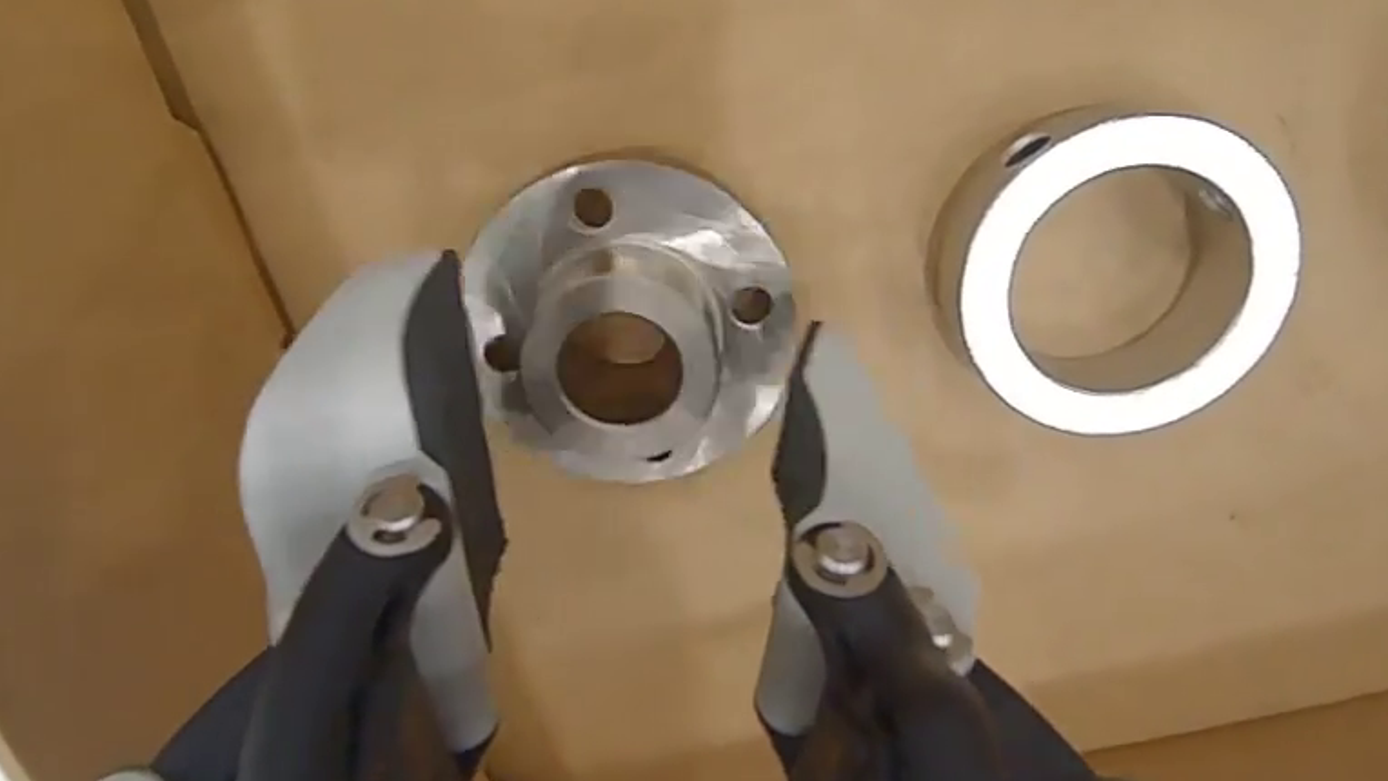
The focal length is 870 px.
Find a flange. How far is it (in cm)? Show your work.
Location: (633, 316)
Opposite edges: (602, 160), (664, 478)
Apparent span = √((664 − 602)² + (478 − 160)²) = 324 px
Physical span ≈ 5.2 cm
Depth = focal length × physical span ÷ apparent span = 870 × 5.2 ÷ 324 = 14.0 cm
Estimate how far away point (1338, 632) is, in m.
0.160
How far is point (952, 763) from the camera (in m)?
0.072
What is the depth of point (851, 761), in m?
0.076
